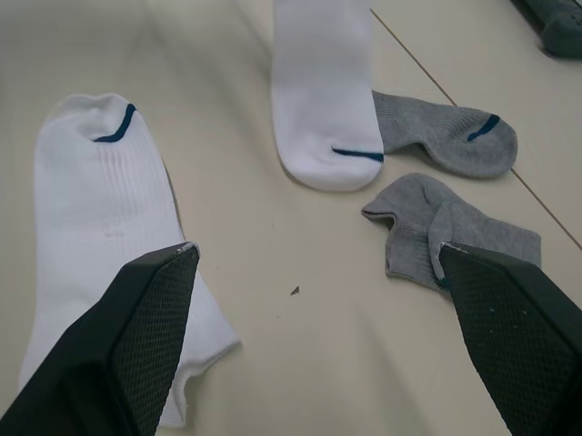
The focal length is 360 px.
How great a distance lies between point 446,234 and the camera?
0.785 ft

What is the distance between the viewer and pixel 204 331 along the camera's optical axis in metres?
0.18

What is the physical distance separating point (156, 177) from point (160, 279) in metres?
0.17

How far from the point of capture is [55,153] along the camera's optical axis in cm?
23.2

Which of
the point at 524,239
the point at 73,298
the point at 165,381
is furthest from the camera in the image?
the point at 524,239

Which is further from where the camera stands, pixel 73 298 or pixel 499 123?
pixel 499 123

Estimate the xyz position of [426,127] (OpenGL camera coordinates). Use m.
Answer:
(0.119, 0.077, -0.309)

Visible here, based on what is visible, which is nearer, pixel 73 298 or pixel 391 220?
pixel 73 298

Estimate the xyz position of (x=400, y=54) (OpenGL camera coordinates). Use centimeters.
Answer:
(12.1, 17.8, -38.7)

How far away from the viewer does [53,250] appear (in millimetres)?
196

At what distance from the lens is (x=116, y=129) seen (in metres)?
0.25

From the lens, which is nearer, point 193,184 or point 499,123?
point 193,184

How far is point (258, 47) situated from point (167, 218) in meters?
0.21

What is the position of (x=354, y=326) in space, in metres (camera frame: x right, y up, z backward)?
(0.037, -0.064, -0.206)

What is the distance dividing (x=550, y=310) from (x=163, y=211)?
20.2 centimetres

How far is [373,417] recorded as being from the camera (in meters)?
0.18

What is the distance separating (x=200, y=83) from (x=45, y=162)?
13.4 cm

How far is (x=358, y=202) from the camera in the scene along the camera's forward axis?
0.26 m

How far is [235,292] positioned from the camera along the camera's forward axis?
0.665 feet

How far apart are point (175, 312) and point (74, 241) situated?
0.15 meters

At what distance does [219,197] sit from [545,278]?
0.20m

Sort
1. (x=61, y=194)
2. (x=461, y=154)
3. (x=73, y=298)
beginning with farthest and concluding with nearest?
(x=461, y=154) > (x=61, y=194) > (x=73, y=298)

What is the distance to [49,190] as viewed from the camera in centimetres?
21.6
